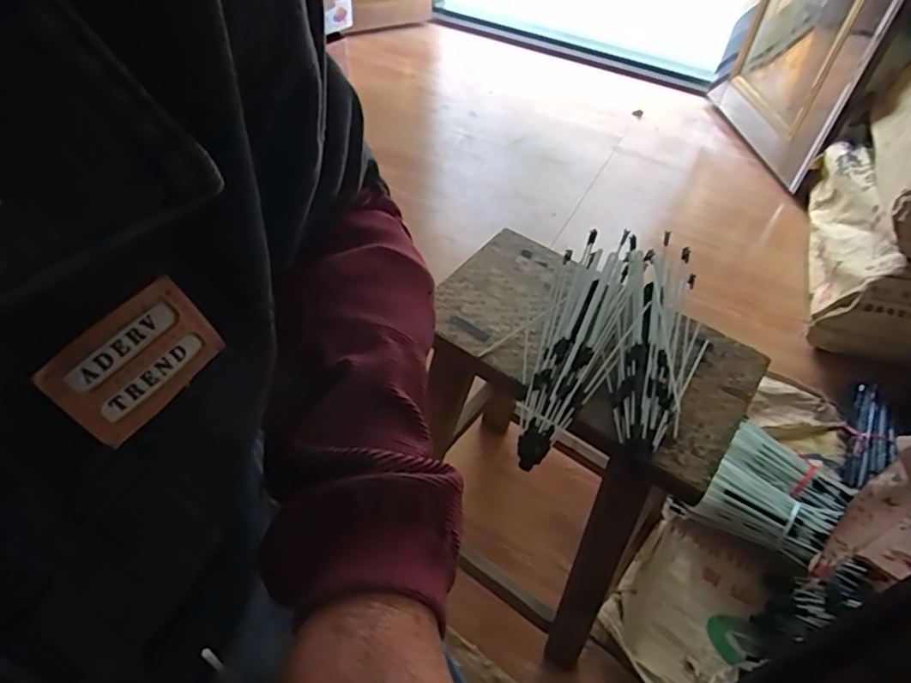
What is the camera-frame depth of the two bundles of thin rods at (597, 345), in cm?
66.2
